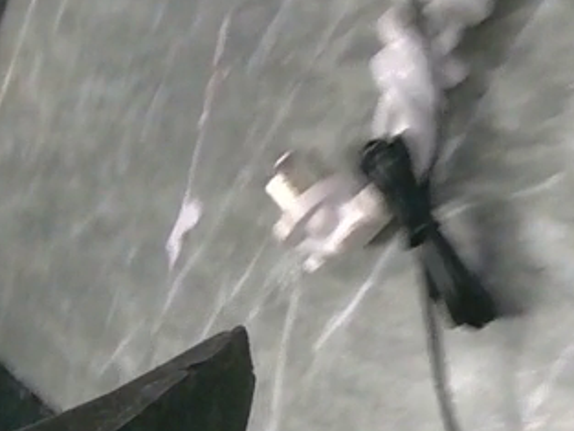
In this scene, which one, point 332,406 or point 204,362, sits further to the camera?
point 332,406

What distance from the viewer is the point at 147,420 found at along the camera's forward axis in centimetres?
10.9

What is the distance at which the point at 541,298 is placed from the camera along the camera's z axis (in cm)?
23.4

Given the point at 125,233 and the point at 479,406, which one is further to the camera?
the point at 125,233

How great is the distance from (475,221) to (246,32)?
5.60 inches

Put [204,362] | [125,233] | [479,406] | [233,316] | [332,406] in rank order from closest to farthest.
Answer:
[204,362], [479,406], [332,406], [233,316], [125,233]

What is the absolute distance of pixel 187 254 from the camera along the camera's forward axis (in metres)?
0.370

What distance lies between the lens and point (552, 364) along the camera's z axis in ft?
0.756

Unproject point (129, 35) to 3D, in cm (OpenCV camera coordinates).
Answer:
(-7.2, -8.6, 41.2)

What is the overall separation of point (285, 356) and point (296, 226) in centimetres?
6.8

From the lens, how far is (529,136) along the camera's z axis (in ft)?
0.791

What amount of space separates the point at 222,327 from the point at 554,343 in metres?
0.159

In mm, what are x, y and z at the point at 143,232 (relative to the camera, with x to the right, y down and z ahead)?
(-63, 8, 395)

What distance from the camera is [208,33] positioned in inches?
14.41

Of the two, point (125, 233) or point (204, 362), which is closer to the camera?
point (204, 362)

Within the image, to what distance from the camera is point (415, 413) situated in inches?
10.61

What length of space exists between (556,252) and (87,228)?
0.268 metres

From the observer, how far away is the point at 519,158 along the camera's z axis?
0.243 metres

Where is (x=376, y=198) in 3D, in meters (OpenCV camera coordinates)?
(0.030, -0.005, 0.260)

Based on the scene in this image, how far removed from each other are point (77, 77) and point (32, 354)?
15.1 centimetres

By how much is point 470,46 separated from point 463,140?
3.1 cm

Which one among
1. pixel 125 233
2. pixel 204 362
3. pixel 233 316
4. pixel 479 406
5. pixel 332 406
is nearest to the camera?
pixel 204 362

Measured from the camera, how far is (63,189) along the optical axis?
0.451 m
